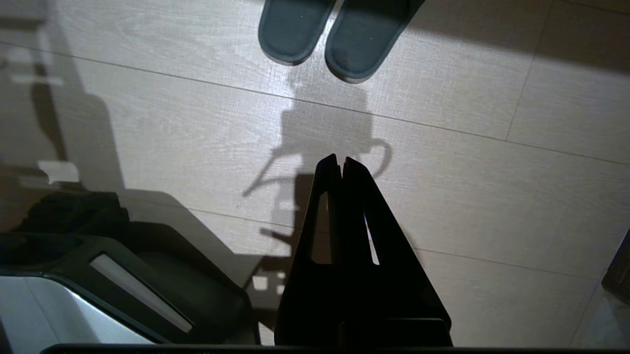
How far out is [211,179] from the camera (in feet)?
1.601

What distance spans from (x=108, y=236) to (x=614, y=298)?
0.816 metres

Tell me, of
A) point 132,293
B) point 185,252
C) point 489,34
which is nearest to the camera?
point 132,293

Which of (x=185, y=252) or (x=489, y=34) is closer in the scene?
(x=489, y=34)

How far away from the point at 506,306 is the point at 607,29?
1.472 ft

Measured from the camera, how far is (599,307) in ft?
1.797

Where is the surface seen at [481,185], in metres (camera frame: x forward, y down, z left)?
(0.492, 0.012, -0.255)

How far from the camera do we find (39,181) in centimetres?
48.5

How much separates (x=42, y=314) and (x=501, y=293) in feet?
2.033

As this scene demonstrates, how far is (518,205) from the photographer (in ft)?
1.642

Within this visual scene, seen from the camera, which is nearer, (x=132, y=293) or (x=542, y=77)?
(x=132, y=293)

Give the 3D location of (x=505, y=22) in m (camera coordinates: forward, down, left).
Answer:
(0.431, -0.213, -0.257)

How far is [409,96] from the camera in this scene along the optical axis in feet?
1.501

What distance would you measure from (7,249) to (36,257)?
0.096 ft

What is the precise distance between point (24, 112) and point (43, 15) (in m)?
0.140

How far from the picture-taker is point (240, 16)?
429 millimetres

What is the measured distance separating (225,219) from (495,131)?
0.434 m

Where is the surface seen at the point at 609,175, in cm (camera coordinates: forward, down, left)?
(48.9, -0.3, -45.4)

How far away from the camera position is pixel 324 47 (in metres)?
0.440

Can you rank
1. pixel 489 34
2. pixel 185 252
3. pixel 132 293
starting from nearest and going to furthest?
pixel 132 293
pixel 489 34
pixel 185 252

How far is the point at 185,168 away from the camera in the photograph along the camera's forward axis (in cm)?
48.3

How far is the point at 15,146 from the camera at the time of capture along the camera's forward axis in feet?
1.546
